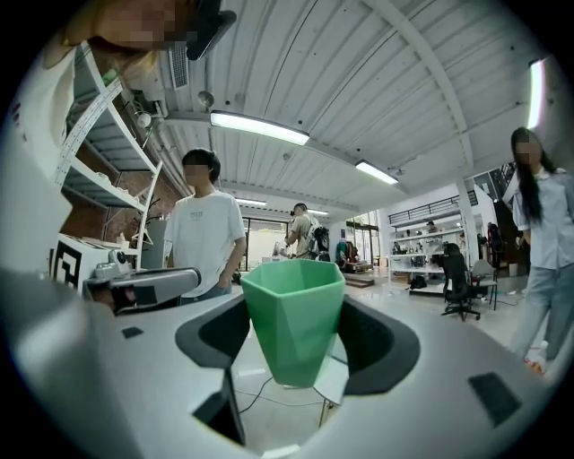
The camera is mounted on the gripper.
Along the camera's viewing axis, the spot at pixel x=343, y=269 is 243.7 inches out.
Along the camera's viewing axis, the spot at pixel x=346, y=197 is 163.5 inches out.
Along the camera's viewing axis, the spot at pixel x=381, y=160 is 90.1 inches out.
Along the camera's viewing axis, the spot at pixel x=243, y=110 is 57.8 inches out.
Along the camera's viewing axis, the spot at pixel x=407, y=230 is 120.2 inches out.
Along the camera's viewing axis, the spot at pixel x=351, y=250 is 250.9 inches out.
